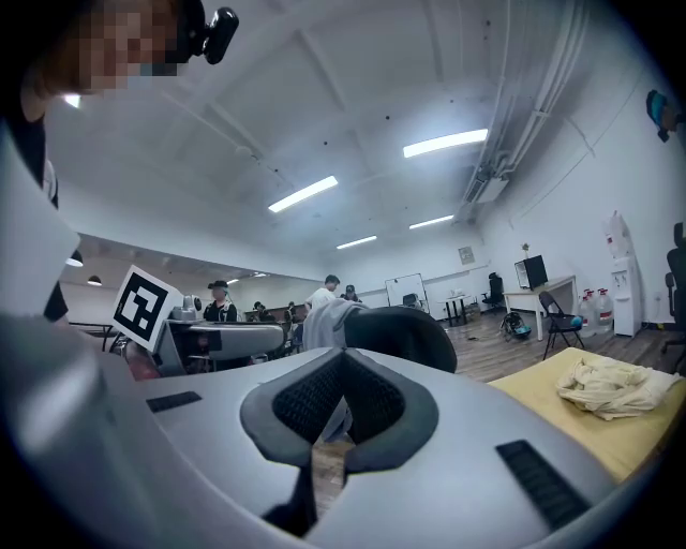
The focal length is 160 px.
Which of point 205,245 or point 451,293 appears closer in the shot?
point 205,245

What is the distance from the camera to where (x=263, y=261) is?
13.166 ft

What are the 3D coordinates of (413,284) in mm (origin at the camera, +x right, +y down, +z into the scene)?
(2264, 448, 5088)

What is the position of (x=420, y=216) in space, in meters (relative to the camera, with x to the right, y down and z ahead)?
(2.363, -1.705, 4.615)

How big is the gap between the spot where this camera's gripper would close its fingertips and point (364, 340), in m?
0.154

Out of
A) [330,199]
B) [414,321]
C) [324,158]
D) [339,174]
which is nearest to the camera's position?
[414,321]

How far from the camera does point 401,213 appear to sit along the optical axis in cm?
464.1

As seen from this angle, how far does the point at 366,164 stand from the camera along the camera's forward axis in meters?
2.874

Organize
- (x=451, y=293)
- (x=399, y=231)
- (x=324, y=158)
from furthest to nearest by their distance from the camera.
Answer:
(x=399, y=231), (x=451, y=293), (x=324, y=158)

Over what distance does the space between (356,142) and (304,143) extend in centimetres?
88.1

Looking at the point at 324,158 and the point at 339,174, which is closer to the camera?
the point at 324,158

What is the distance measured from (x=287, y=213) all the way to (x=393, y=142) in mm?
2970

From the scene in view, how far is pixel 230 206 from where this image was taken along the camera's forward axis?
127.23 inches

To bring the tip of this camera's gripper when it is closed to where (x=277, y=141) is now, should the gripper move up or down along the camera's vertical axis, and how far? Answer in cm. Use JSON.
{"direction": "up", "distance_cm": 219.8}

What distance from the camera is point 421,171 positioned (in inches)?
117.76

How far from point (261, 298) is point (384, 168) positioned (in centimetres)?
533.6

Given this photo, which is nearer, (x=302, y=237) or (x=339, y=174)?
(x=339, y=174)

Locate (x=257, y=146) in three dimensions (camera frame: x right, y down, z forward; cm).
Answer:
(-145.1, -209.4, 213.6)

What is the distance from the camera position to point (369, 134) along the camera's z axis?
2250 mm

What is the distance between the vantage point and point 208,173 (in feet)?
7.395

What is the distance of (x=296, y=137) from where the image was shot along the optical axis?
215.9 centimetres

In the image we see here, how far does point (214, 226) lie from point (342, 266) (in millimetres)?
4182

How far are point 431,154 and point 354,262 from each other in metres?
4.072

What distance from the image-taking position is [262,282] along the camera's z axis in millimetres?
5338

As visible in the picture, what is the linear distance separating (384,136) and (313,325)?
3240 mm

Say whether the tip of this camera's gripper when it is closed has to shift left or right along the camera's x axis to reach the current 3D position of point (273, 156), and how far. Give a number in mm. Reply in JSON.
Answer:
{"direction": "left", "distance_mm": 1243}

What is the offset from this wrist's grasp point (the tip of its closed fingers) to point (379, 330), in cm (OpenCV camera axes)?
(6.4, 4.2, 13.9)
